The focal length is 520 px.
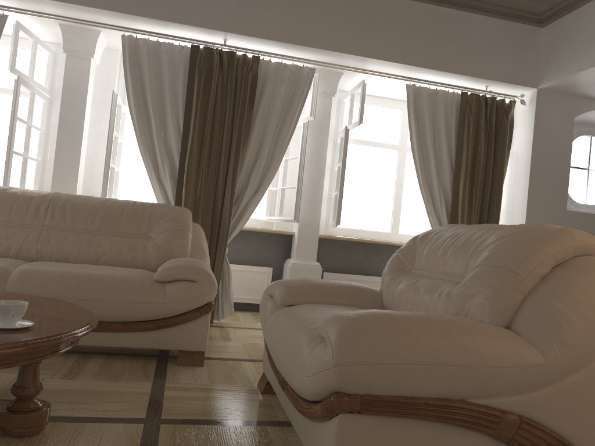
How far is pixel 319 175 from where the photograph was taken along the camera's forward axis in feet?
15.6

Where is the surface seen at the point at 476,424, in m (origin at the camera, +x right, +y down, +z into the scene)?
(0.50, 0.57, 1.45)

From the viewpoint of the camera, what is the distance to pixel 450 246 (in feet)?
6.93

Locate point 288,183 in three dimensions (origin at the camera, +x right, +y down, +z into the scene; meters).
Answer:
(-0.09, -0.39, 5.06)

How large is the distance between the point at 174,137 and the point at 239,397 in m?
2.39

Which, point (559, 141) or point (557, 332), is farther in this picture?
point (559, 141)

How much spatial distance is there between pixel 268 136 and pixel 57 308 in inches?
102

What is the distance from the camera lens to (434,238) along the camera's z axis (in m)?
2.31

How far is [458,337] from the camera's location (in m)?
1.48

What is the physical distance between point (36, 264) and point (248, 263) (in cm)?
241

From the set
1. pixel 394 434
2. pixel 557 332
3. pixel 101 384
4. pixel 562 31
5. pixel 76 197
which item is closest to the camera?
pixel 394 434

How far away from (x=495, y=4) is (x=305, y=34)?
167cm

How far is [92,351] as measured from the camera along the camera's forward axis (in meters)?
2.91

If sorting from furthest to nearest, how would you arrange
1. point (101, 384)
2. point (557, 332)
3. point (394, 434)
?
point (101, 384), point (557, 332), point (394, 434)

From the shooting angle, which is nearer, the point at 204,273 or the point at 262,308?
the point at 262,308

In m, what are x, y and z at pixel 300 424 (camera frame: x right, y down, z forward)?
(0.01, 0.68, 1.74)

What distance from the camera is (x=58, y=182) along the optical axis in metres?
4.27

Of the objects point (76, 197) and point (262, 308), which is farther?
point (76, 197)

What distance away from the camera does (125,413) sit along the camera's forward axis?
6.69 ft

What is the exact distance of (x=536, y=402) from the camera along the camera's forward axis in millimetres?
1512

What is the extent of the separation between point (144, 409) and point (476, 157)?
361cm

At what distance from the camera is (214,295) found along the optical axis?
9.28ft

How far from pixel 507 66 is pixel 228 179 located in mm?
2669
